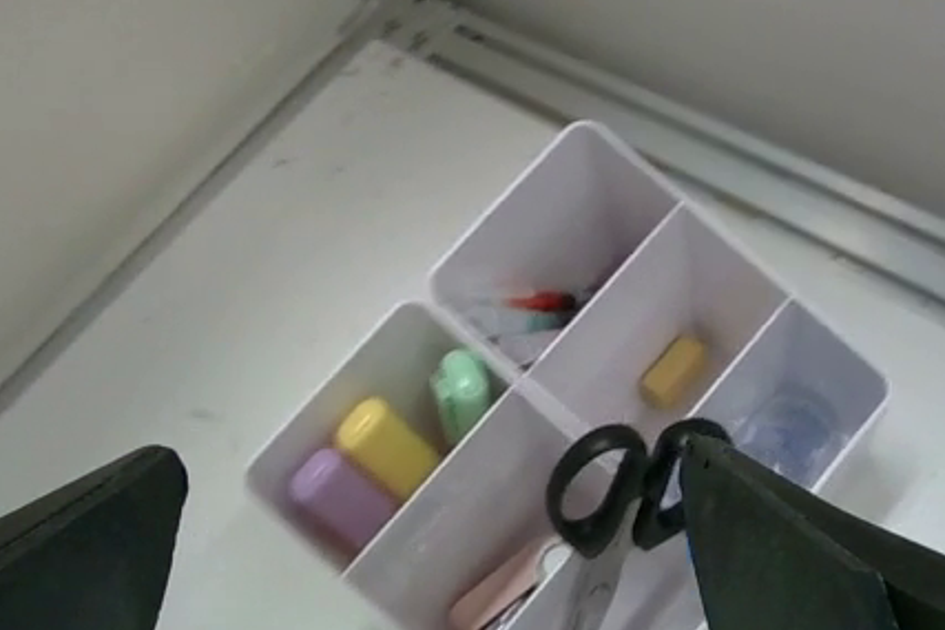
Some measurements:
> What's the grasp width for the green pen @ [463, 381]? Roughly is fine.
0.02 m
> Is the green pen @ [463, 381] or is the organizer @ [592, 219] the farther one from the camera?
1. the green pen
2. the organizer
2.
